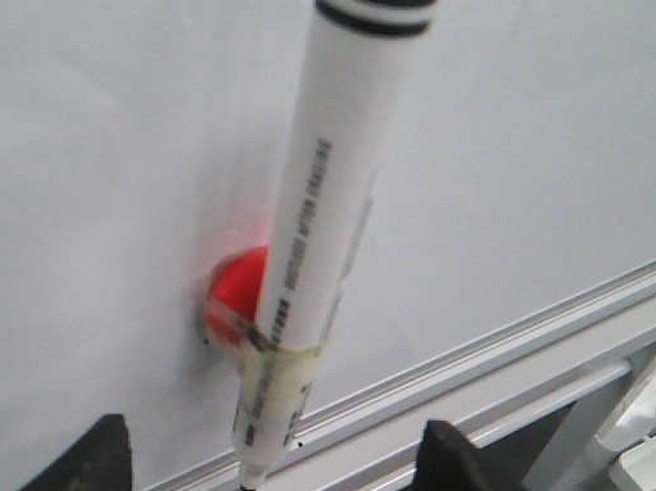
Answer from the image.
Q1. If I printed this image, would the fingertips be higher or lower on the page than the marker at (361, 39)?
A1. lower

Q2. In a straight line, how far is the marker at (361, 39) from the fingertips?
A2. 2.9 in

